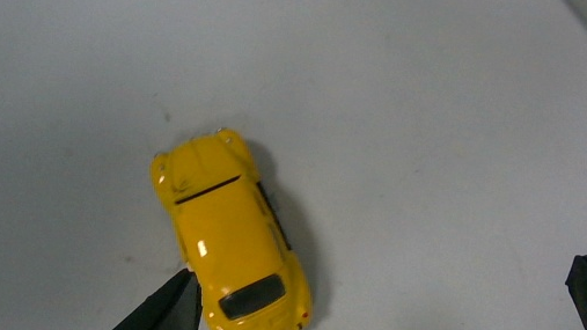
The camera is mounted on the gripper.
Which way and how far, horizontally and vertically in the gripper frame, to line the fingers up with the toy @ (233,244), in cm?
4.6 centimetres to the left, 4.7 centimetres down
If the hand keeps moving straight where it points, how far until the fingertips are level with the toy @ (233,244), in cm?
Approximately 6.8 centimetres
